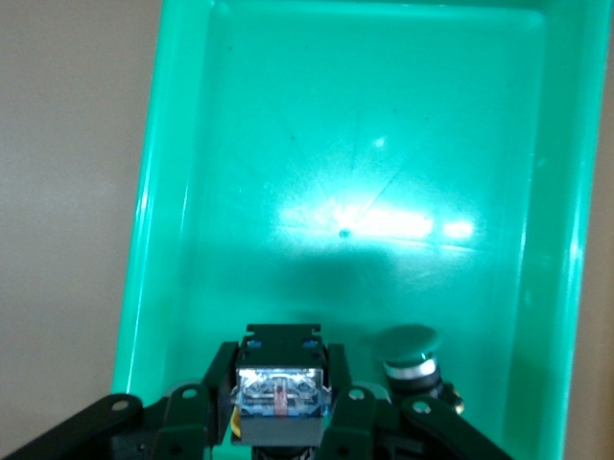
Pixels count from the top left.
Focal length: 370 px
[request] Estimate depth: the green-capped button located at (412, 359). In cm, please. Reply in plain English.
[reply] The camera is 19.6 cm from the green-capped button located at (412, 359).
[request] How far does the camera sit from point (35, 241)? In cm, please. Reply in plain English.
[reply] Looks like 25.7 cm.
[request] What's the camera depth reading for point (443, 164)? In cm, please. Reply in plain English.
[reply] Looks like 22.5 cm.
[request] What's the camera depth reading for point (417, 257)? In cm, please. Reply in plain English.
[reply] I'd say 22.5 cm.
